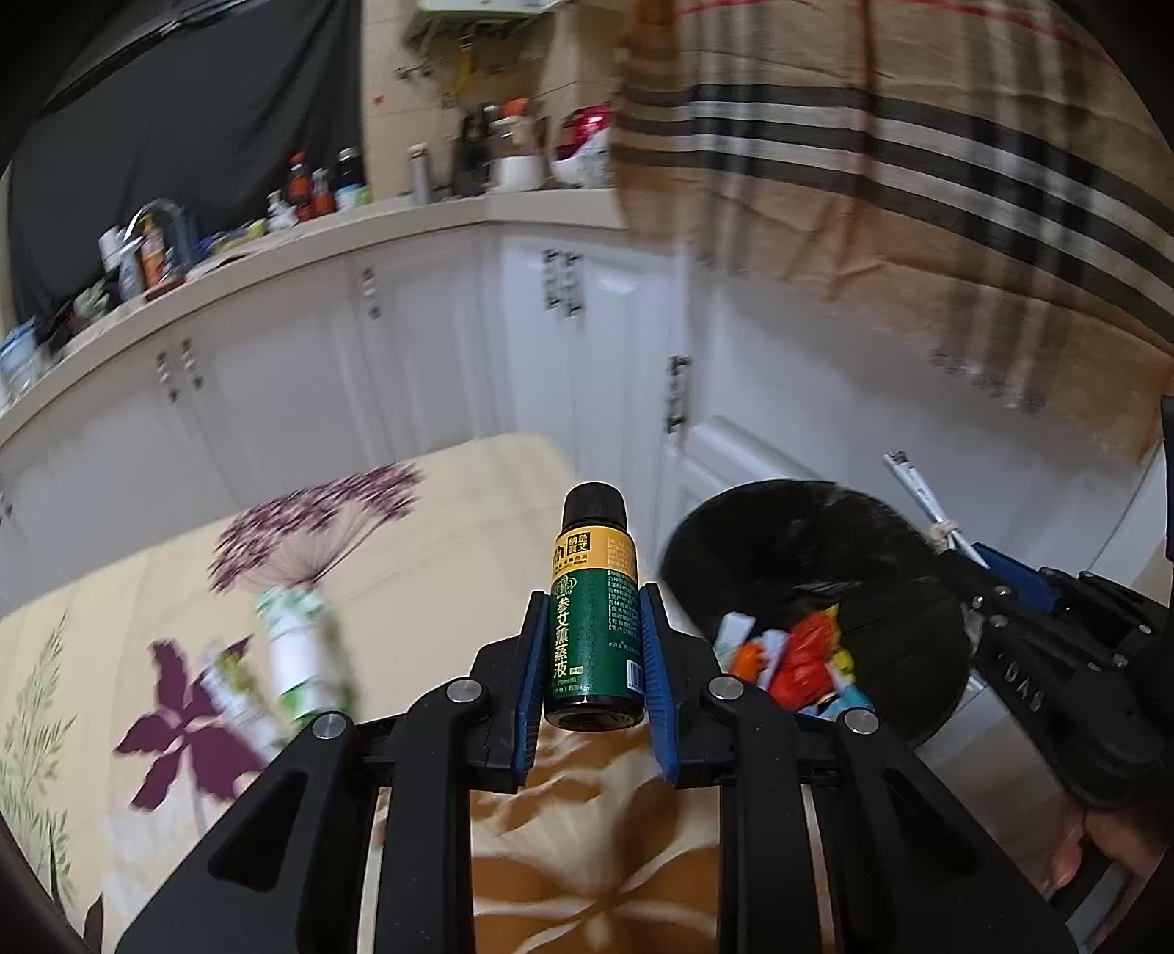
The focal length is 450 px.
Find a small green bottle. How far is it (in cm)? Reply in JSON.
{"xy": [596, 660], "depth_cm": 9.3}
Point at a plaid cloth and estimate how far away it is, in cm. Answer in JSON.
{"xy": [862, 150], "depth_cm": 22.4}
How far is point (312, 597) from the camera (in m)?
0.200
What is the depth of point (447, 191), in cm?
117.6
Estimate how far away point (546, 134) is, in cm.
103.0
